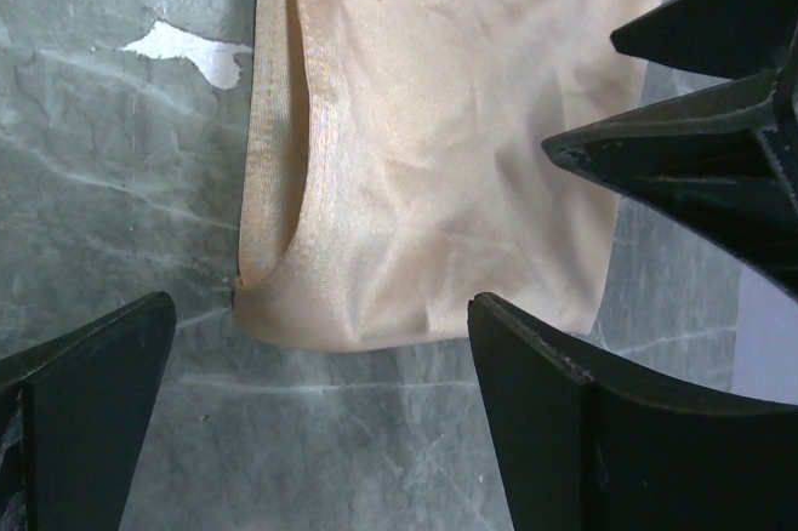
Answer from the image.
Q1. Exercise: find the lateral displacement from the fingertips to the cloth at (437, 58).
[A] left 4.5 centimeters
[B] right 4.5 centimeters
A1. B

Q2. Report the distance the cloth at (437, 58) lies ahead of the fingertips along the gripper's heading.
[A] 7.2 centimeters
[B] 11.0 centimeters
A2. B

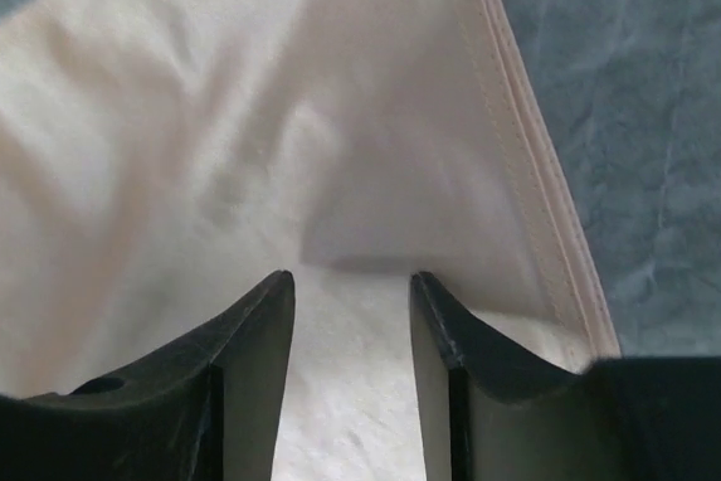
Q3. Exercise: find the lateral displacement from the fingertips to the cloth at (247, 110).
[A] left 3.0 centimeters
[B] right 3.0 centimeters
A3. A

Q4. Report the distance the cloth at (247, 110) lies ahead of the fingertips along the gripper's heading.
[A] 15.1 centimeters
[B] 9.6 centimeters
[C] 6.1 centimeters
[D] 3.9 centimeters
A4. D

